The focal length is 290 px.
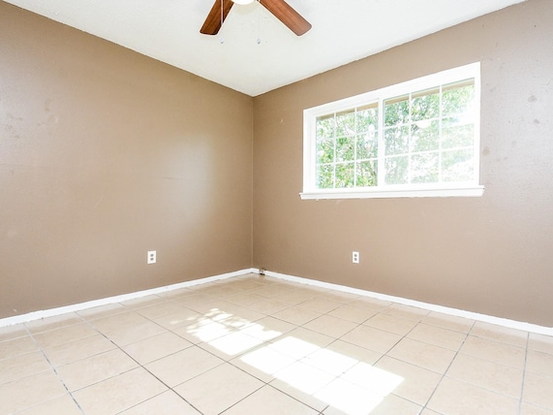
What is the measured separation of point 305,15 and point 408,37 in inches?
37.0

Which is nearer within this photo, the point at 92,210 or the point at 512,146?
the point at 512,146

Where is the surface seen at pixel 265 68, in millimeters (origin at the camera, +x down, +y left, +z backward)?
(-1477, 112, -3085)

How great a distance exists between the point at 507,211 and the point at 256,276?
2618 mm

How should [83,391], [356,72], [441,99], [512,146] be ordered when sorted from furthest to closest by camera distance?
1. [356,72]
2. [441,99]
3. [512,146]
4. [83,391]

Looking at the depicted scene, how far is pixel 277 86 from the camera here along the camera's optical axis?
3572mm

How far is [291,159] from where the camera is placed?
3447 millimetres

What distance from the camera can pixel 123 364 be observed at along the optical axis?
1566mm

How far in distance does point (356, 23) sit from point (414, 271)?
211cm

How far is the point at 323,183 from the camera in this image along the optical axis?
3.31 metres

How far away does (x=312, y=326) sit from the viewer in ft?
6.85

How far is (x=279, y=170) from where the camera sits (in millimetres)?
3582

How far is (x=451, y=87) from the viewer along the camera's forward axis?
2.41 metres

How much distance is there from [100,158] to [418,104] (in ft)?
9.37

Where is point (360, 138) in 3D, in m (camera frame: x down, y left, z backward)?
(-0.71, -0.87, -2.98)

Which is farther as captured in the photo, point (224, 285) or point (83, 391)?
point (224, 285)

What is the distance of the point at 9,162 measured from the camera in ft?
6.97

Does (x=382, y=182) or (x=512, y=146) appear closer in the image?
(x=512, y=146)

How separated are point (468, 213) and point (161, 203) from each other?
275cm

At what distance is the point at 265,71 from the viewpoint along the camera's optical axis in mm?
3152

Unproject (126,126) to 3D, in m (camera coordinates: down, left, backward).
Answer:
(-0.75, 1.40, -2.72)

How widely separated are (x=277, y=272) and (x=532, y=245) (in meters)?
2.45

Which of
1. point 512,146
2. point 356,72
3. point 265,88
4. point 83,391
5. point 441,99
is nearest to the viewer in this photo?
point 83,391
